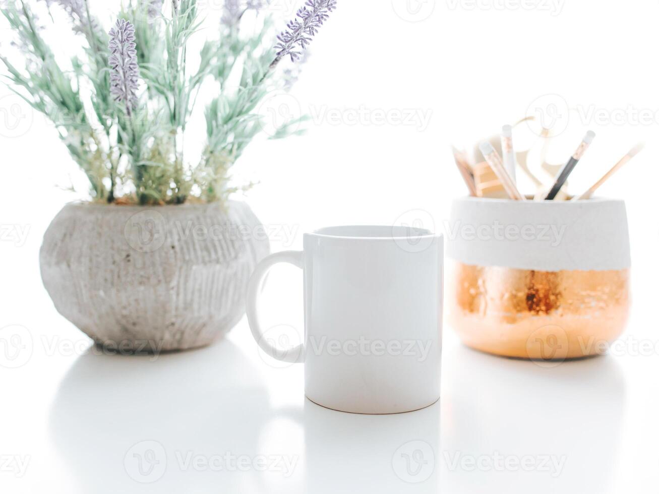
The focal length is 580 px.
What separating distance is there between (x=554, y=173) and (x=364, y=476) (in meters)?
0.41

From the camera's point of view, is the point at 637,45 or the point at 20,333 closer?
the point at 20,333

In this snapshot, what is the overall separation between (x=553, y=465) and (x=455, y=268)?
26cm

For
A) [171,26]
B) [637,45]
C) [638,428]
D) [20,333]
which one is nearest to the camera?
[638,428]

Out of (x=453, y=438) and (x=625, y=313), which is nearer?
(x=453, y=438)

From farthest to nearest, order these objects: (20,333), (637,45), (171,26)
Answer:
(637,45), (20,333), (171,26)

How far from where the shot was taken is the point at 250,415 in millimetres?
468

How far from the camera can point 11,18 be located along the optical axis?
56 cm

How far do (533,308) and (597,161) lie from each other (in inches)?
17.8

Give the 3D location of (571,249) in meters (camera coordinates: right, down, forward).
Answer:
(0.23, 0.00, 0.57)

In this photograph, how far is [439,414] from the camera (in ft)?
1.55

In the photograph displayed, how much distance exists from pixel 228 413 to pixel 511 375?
27 centimetres

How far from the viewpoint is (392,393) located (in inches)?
18.1

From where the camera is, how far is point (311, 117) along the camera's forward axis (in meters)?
0.64

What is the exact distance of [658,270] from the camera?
91 cm

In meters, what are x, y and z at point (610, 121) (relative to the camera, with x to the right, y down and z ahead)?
(0.40, -0.18, 0.85)

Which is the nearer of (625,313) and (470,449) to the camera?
(470,449)

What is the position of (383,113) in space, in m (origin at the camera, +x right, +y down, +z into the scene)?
(0.08, -0.20, 0.88)

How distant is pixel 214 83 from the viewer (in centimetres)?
64

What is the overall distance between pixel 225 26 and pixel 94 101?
15 centimetres

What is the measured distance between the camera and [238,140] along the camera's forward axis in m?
0.61

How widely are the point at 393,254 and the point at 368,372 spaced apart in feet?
0.31

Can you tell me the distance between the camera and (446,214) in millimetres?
946
